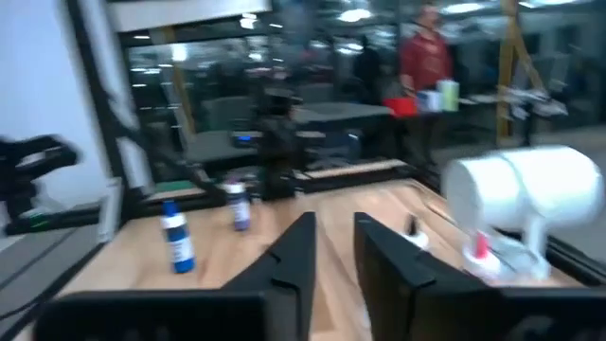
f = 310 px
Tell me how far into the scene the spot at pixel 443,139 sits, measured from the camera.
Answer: 10.6 feet
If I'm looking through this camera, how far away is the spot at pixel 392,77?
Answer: 10.5 feet
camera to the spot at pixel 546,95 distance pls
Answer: 10.5 feet
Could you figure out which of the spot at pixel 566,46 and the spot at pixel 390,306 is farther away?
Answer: The spot at pixel 566,46
